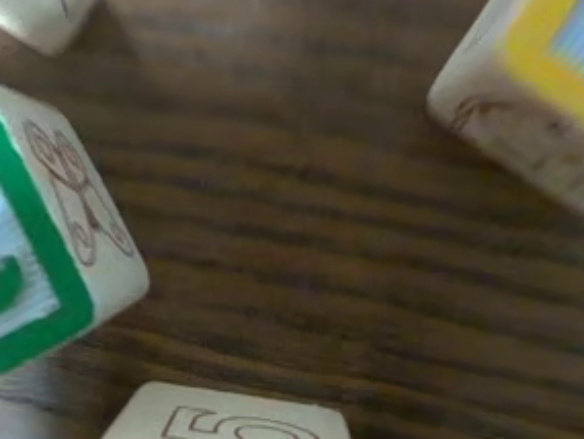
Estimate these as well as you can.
how far is the spot at (466, 29) from the spot at (240, 152) in real life
[A] 61 millimeters
[B] 21 millimeters
[C] 36 millimeters

C

Checking: how far is the spot at (466, 29) from my camera right now?
[A] 49 millimeters
[B] 98 millimeters

B

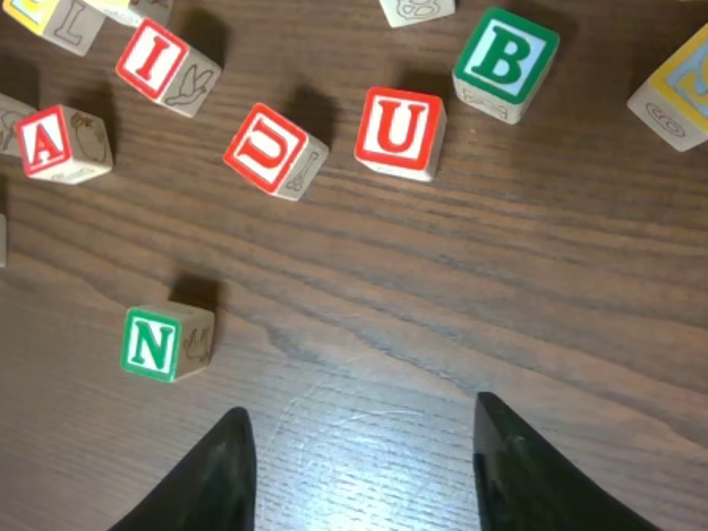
how far is the spot at (220, 146) from the spot at (82, 495) in real life
[A] 413 millimeters
[B] 206 millimeters

B

Checking: how far is the spot at (702, 487) from my camera right now?
[A] 312 millimeters
[B] 205 millimeters

B

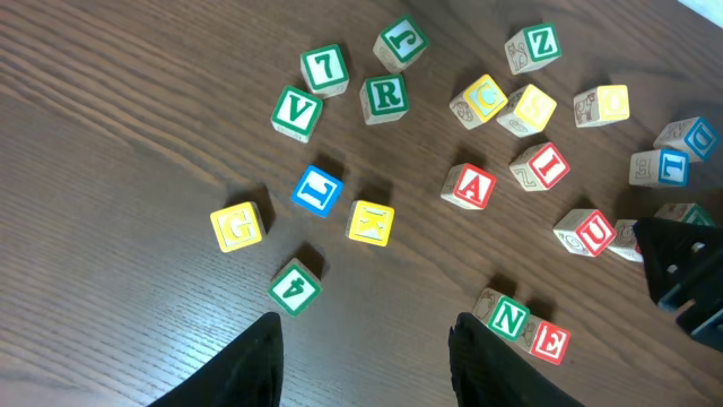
how far is the spot at (451, 127) from the spot at (226, 369) in real life
[A] 482 millimeters
[B] 177 millimeters
[C] 108 millimeters
[D] 292 millimeters

D

Checking: how far is the spot at (620, 234) from my camera right now?
[A] 1136 millimeters
[B] 617 millimeters
[C] 335 millimeters

C

